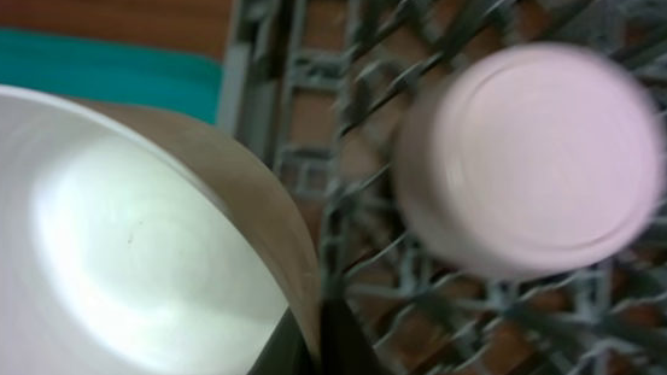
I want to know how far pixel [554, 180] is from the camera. 16.2 cm
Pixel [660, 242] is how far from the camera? 22.8 cm
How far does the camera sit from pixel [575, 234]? 16.1 cm
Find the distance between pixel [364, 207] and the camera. 24.5 cm
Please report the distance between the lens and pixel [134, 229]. 13.0 cm
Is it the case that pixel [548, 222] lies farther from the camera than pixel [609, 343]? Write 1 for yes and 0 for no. 0
